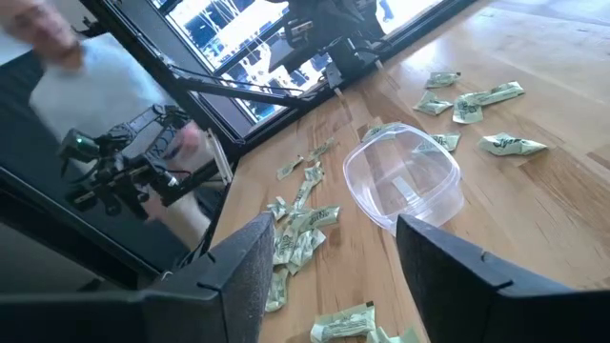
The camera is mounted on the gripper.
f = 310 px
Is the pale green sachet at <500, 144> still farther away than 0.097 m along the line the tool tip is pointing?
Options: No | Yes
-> Yes
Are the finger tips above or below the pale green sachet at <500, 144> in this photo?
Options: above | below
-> below
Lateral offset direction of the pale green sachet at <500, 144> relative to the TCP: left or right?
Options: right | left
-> right
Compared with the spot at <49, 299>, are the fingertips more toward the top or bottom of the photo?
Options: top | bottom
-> top
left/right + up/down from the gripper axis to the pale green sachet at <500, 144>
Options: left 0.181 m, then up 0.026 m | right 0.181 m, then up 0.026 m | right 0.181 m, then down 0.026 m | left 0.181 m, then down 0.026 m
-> right 0.181 m, then down 0.026 m
